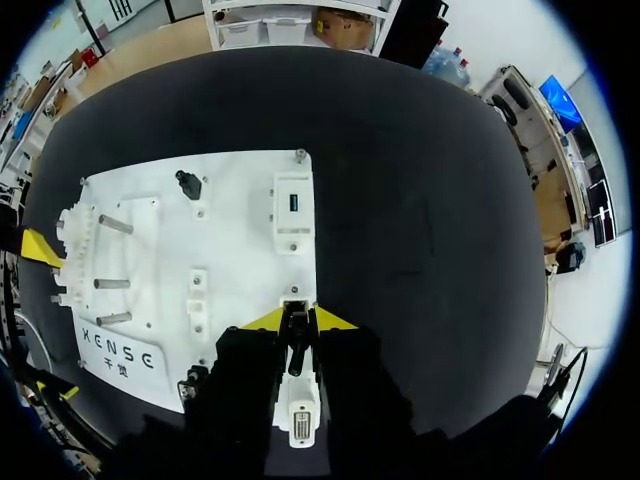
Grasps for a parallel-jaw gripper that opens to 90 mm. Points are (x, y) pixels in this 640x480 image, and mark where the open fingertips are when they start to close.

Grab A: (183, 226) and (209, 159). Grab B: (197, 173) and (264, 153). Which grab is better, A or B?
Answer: A

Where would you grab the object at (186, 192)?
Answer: [[179, 192], [213, 190]]

